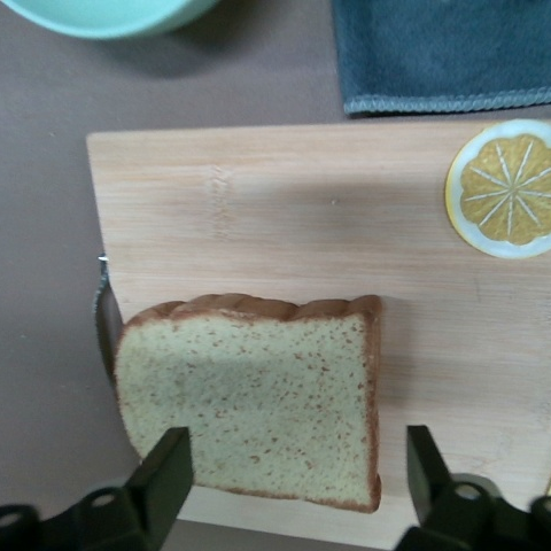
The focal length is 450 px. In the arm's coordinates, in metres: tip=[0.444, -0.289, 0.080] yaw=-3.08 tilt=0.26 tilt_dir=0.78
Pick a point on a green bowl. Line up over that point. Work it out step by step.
Green bowl: at (98, 20)
Going straight down, the gripper lands at: (327, 369)
Offset right in the picture ≈ -0.093 m
Offset up in the picture ≈ 0.155 m
Picture right, in the arm's axes = (cos(yaw), sin(yaw)) = (cos(-3.08), sin(-3.08)) = (-0.998, -0.062)
Picture up, in the arm's axes = (-sin(yaw), cos(yaw)) = (0.062, -0.998)
Move = offset right × picture right + offset up × picture up = -0.093 × (-0.998, -0.062) + 0.155 × (0.062, -0.998) = (0.102, -0.149) m
Target = tip + move = (0.444, -0.289) + (0.102, -0.149) = (0.546, -0.438) m
Distance to move = √(0.102² + (-0.149)²) = 0.181 m
Lined up before moving (within 0.02 m)? 0.181 ≥ 0.02, so no
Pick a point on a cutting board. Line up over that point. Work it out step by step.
Cutting board: at (292, 212)
Going straight down, the gripper lands at: (327, 369)
Offset right in the picture ≈ -0.020 m
Offset up in the picture ≈ 0.072 m
Picture right, in the arm's axes = (cos(yaw), sin(yaw)) = (cos(-3.08), sin(-3.08)) = (-0.998, -0.062)
Picture up, in the arm's axes = (-sin(yaw), cos(yaw)) = (0.062, -0.998)
Move = offset right × picture right + offset up × picture up = -0.020 × (-0.998, -0.062) + 0.072 × (0.062, -0.998) = (0.024, -0.071) m
Target = tip + move = (0.444, -0.289) + (0.024, -0.071) = (0.468, -0.360) m
Distance to move = √(0.024² + (-0.071)²) = 0.075 m
Lined up before moving (within 0.02 m)? 0.075 ≥ 0.02, so no
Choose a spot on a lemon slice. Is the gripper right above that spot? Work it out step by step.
Lemon slice: at (518, 183)
Going straight down, the gripper lands at: (327, 369)
Offset right in the picture ≈ 0.081 m
Offset up in the picture ≈ 0.087 m
Picture right, in the arm's axes = (cos(yaw), sin(yaw)) = (cos(-3.08), sin(-3.08)) = (-0.998, -0.062)
Picture up, in the arm's axes = (-sin(yaw), cos(yaw)) = (0.062, -0.998)
Move = offset right × picture right + offset up × picture up = 0.081 × (-0.998, -0.062) + 0.087 × (0.062, -0.998) = (-0.075, -0.092) m
Target = tip + move = (0.444, -0.289) + (-0.075, -0.092) = (0.369, -0.381) m
Distance to move = √((-0.075)² + (-0.092)²) = 0.119 m
Lined up (within 0.02 m)? 0.119 ≥ 0.02, so no
